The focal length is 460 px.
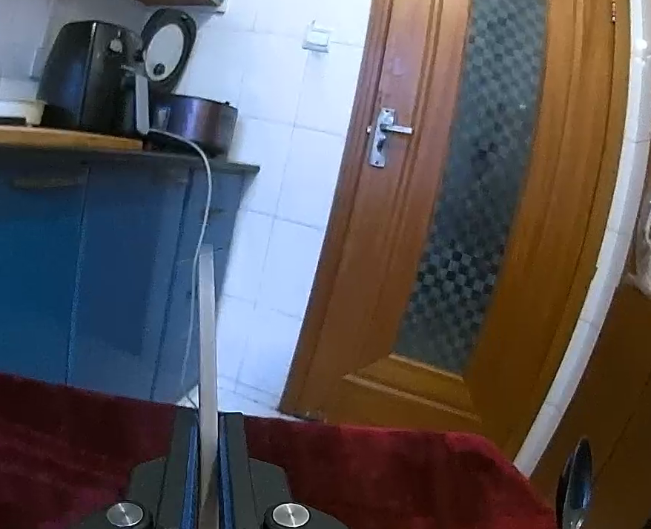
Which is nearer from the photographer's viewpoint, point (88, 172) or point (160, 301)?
point (88, 172)

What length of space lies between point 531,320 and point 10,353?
1.38m

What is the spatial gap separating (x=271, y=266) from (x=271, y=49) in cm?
71.3

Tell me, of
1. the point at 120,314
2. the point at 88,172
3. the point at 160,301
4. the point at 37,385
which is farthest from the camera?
the point at 160,301

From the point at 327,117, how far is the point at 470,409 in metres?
1.03

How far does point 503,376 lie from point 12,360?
135.7cm

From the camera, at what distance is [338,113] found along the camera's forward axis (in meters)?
1.37

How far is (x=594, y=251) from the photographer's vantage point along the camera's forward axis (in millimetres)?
1279

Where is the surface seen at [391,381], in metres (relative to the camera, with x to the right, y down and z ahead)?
(0.224, 0.369, 1.440)

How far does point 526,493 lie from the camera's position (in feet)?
1.23

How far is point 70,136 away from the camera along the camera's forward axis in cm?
60.1

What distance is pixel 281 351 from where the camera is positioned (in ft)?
4.98

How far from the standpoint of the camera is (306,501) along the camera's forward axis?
30.7cm

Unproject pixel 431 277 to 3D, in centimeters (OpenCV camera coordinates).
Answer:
(32.7, 3.4, 138.6)

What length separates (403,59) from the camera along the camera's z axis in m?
1.28

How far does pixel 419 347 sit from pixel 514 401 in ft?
1.26

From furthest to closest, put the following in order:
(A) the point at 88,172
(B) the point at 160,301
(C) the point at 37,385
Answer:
(B) the point at 160,301 > (A) the point at 88,172 > (C) the point at 37,385

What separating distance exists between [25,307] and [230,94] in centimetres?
103.4

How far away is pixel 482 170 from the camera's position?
1.31 meters

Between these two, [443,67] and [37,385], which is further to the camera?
[443,67]

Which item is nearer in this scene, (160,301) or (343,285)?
(160,301)

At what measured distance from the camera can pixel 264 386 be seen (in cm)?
154.6

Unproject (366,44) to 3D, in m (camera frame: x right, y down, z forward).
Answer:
(0.158, -0.669, 1.298)
